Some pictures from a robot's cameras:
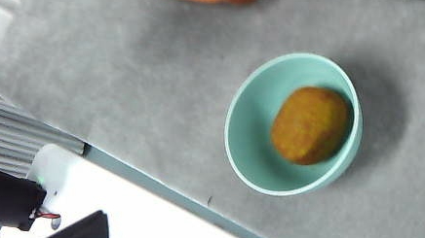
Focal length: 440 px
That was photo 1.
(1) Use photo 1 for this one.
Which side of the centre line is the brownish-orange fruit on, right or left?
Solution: right
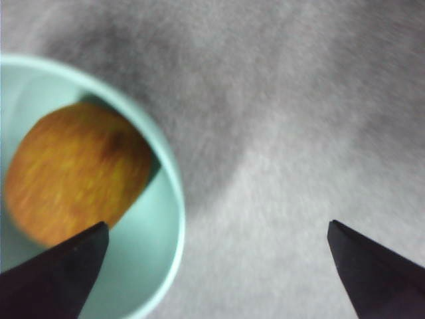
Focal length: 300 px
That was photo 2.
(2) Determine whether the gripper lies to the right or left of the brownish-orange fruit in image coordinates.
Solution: right
